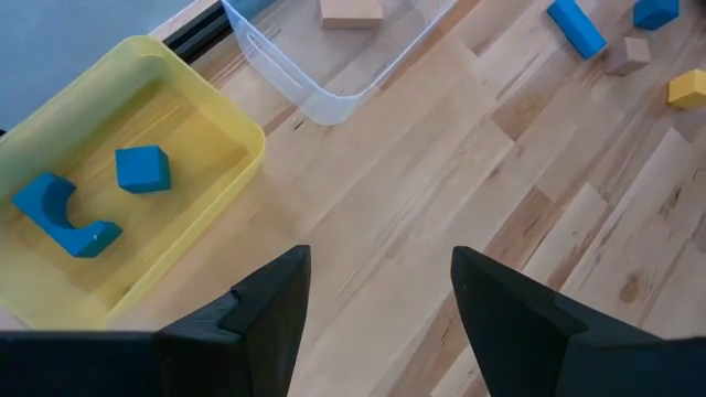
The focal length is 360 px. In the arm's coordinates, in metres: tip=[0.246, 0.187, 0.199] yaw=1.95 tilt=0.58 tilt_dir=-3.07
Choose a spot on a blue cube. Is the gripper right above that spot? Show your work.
Blue cube: at (140, 161)
Where the gripper would land: (322, 271)
Offset right in the image ≈ -0.142 m
Offset up in the image ≈ 0.081 m
Image right, in the arm's axes = (cos(yaw), sin(yaw)) = (cos(1.95), sin(1.95)) = (-0.370, 0.929)
Image up, in the arm's axes = (-sin(yaw), cos(yaw)) = (-0.929, -0.370)
Move = offset right × image right + offset up × image up = -0.142 × (-0.370, 0.929) + 0.081 × (-0.929, -0.370) = (-0.023, -0.162) m
Goal = tip + move = (0.246, 0.187) + (-0.023, -0.162) = (0.223, 0.025) m
Distance to move = √((-0.023)² + (-0.162)²) = 0.164 m
Lined up (within 0.02 m)? 0.164 ≥ 0.02, so no
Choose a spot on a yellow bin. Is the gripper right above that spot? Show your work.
Yellow bin: at (140, 100)
Where the gripper would land: (322, 271)
Offset right in the image ≈ -0.157 m
Offset up in the image ≈ 0.141 m
Image right, in the arm's axes = (cos(yaw), sin(yaw)) = (cos(1.95), sin(1.95)) = (-0.370, 0.929)
Image up, in the arm's axes = (-sin(yaw), cos(yaw)) = (-0.929, -0.370)
Move = offset right × image right + offset up × image up = -0.157 × (-0.370, 0.929) + 0.141 × (-0.929, -0.370) = (-0.073, -0.198) m
Goal = tip + move = (0.246, 0.187) + (-0.073, -0.198) = (0.173, -0.011) m
Distance to move = √((-0.073)² + (-0.198)²) = 0.211 m
Lined up (within 0.02 m)? 0.211 ≥ 0.02, so no
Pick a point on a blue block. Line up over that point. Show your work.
Blue block: at (40, 200)
Where the gripper would land: (322, 271)
Offset right in the image ≈ -0.204 m
Offset up in the image ≈ 0.049 m
Image right, in the arm's axes = (cos(yaw), sin(yaw)) = (cos(1.95), sin(1.95)) = (-0.370, 0.929)
Image up, in the arm's axes = (-sin(yaw), cos(yaw)) = (-0.929, -0.370)
Move = offset right × image right + offset up × image up = -0.204 × (-0.370, 0.929) + 0.049 × (-0.929, -0.370) = (0.030, -0.208) m
Goal = tip + move = (0.246, 0.187) + (0.030, -0.208) = (0.276, -0.021) m
Distance to move = √(0.030² + (-0.208)²) = 0.210 m
Lined up before moving (within 0.02 m)? 0.210 ≥ 0.02, so no
